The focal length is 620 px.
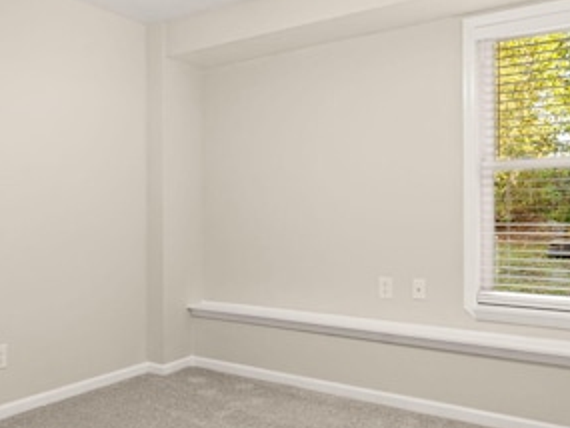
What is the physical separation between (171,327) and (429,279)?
1.70m

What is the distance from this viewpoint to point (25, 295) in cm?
326

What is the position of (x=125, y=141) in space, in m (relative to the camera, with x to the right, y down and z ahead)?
(-1.06, -0.48, 3.96)

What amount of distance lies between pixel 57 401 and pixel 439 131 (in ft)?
8.75

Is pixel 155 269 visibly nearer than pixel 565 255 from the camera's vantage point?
No

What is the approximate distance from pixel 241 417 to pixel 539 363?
59.8 inches

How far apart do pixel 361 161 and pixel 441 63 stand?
0.71 metres

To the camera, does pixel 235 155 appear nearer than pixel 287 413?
No

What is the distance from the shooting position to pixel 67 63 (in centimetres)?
354

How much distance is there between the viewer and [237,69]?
4352mm

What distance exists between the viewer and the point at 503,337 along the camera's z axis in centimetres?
345

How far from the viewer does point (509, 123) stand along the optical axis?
3.54 m

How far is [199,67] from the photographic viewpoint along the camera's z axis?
443cm

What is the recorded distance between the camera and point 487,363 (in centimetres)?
342

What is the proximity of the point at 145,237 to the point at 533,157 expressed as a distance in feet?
7.80

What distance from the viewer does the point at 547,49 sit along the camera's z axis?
3442 millimetres

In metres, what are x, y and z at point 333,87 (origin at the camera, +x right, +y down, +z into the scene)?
(0.28, -0.80, 3.98)

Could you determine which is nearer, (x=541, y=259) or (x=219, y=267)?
(x=541, y=259)

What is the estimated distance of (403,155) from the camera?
376 centimetres

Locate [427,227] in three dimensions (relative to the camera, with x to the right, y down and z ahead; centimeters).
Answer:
(78, 7, 370)

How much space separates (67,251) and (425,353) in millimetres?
2122
